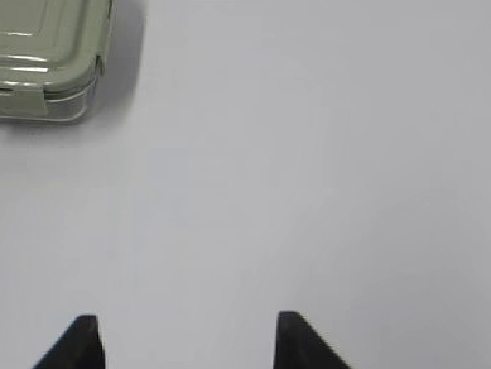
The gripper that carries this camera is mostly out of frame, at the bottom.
quick check: the sage-green-lidded plastic lunch box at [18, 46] left or right of the tool tip Answer: Left
Forward distance along the approach axis, fingertips to the sage-green-lidded plastic lunch box? Answer: 28.1cm
